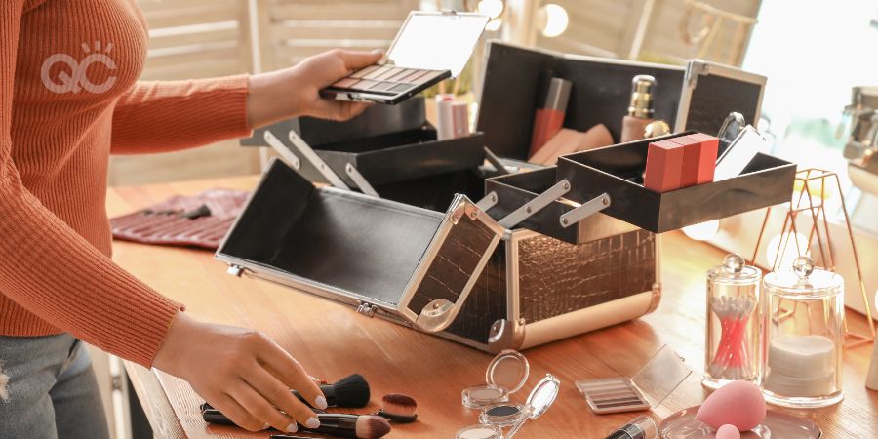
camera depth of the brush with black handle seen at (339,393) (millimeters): 1097
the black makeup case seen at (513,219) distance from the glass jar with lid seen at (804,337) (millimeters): 250
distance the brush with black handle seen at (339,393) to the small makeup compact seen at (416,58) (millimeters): 357
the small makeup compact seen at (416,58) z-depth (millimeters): 1299
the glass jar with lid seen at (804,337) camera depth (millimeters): 1104
